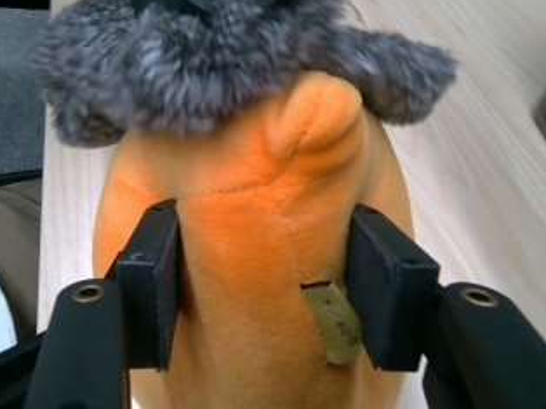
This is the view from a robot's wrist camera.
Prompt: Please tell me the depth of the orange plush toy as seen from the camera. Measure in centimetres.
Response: 9.4

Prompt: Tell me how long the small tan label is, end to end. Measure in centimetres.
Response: 1.9

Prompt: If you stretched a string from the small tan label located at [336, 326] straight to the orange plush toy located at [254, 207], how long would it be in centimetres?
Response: 3.3

